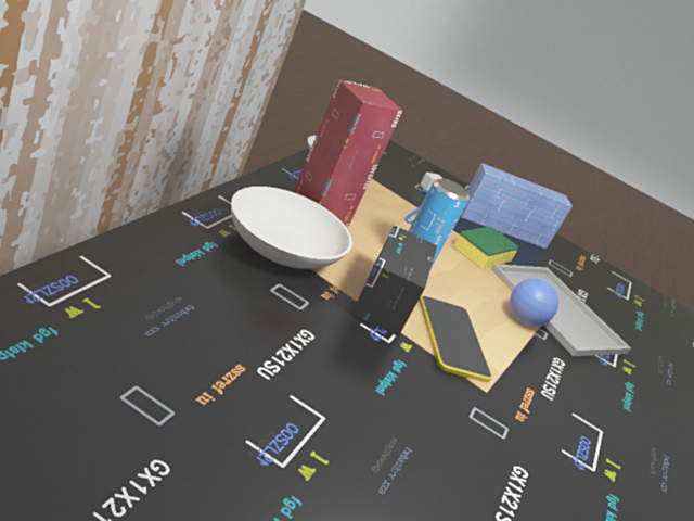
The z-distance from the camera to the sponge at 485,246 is 114.9 cm.
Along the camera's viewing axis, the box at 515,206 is 128.7 cm out.
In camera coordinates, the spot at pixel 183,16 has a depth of 114.4 cm.
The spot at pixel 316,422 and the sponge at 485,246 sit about 52.9 cm from each other.
